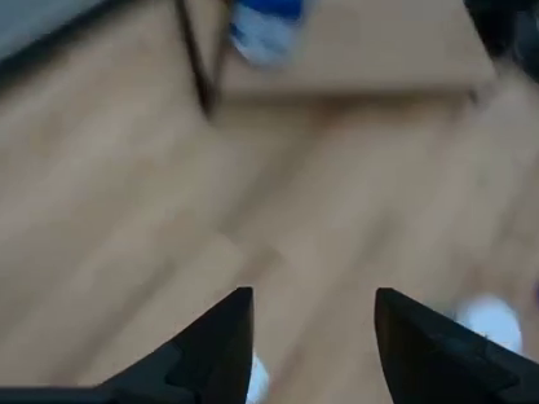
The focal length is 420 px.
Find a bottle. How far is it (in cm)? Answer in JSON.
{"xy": [273, 36], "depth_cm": 40.9}
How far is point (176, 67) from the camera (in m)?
0.47
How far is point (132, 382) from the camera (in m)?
0.06
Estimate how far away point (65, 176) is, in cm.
39.7
